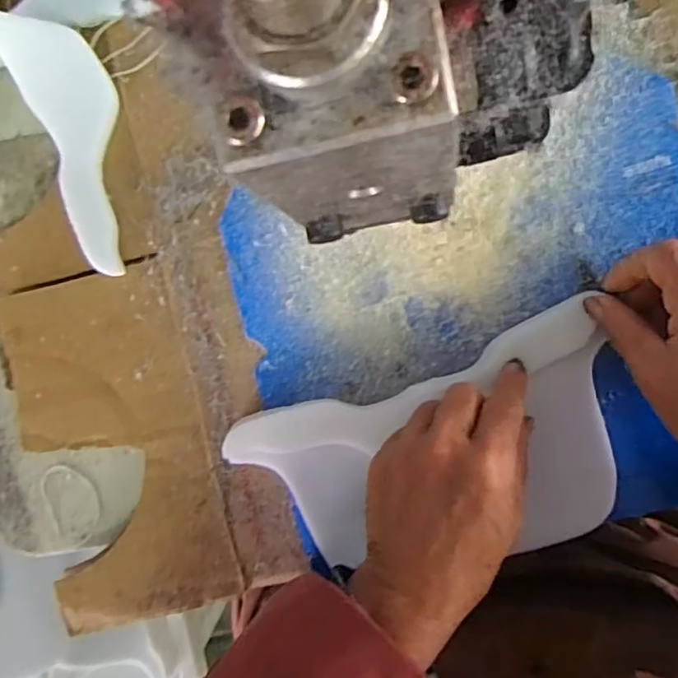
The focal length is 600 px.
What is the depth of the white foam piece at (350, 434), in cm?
38.3
